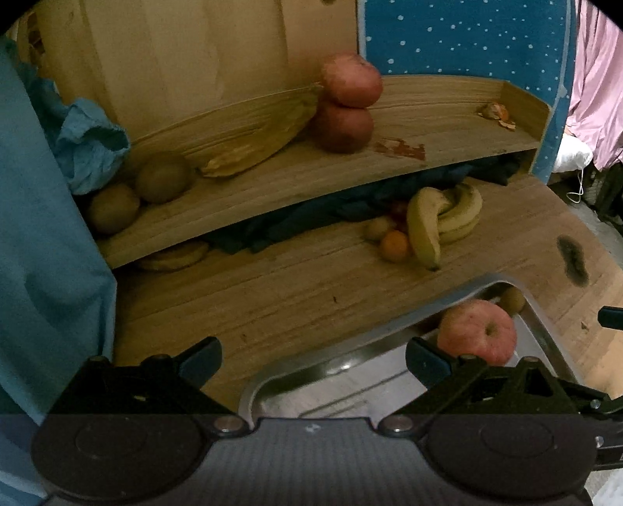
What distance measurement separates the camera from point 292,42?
0.266m

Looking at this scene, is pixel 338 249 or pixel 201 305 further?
pixel 338 249

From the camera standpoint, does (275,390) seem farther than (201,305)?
No

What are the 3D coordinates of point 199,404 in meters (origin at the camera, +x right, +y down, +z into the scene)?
(-0.030, 0.040, 0.065)

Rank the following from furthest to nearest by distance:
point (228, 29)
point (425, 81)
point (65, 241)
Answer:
1. point (425, 81)
2. point (228, 29)
3. point (65, 241)

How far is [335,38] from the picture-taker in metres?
0.275

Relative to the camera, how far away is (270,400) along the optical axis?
213 mm

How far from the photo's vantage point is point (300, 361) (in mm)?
225

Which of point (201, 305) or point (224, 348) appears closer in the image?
point (224, 348)

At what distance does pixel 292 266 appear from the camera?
0.308m

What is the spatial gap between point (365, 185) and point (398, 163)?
0.154ft

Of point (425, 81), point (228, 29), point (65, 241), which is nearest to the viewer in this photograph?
point (65, 241)

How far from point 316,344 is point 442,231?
180 mm

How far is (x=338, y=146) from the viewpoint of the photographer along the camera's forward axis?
307mm

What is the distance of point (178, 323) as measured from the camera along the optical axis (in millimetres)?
269

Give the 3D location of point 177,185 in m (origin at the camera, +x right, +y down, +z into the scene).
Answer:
(-0.143, -0.074, 0.282)

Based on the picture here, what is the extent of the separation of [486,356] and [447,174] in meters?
0.261

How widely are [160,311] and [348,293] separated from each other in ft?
0.663

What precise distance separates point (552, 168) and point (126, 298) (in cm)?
85.4

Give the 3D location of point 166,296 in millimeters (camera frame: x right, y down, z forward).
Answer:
(-163, 46, 292)

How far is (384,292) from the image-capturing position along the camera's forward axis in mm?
278

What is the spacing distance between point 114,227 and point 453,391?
32.1 cm

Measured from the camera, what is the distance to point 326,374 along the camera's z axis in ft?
0.743
